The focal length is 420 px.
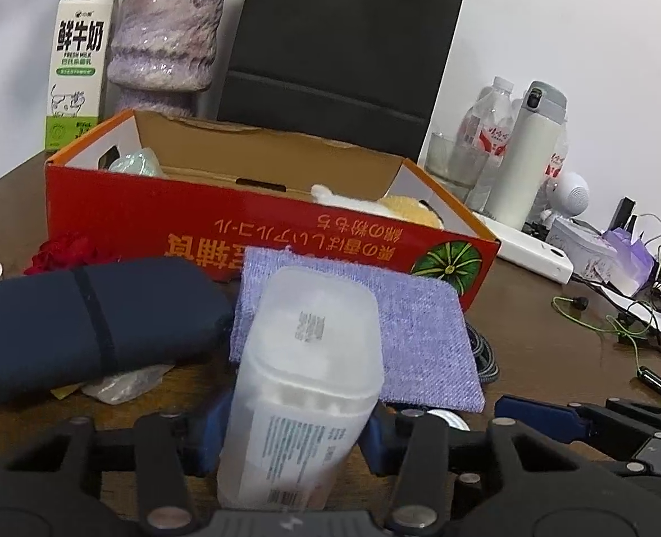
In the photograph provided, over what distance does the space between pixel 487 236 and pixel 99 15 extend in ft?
1.621

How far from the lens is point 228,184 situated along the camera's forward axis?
0.466 metres

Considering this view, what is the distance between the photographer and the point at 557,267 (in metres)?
0.483

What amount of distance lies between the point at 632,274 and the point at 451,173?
348 millimetres

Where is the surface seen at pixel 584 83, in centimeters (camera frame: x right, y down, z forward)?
(47.4, -34.4, 61.6)

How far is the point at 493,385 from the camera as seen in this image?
0.885 feet

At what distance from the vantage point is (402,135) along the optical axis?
507 mm

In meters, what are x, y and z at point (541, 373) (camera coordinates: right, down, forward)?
(0.170, 0.081, 0.299)

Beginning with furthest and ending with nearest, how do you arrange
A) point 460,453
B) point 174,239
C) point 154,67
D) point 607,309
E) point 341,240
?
point 607,309 → point 154,67 → point 341,240 → point 174,239 → point 460,453

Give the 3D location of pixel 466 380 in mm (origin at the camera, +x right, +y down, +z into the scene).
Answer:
(77, 62, 221)

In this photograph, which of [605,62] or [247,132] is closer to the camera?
[247,132]

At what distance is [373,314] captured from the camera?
0.139m

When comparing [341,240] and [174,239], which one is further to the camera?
[341,240]

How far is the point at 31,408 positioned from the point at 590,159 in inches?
35.35

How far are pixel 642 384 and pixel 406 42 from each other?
0.465 m

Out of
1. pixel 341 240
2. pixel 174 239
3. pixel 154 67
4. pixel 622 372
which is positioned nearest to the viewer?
pixel 174 239

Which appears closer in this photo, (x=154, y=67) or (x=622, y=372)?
(x=622, y=372)

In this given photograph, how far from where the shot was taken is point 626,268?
553mm

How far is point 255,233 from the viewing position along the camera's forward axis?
0.266 m

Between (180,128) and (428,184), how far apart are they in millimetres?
280

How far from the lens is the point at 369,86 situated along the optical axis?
47.9 centimetres

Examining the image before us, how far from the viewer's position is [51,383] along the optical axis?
5.47 inches

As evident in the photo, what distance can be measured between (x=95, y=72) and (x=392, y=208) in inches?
15.65
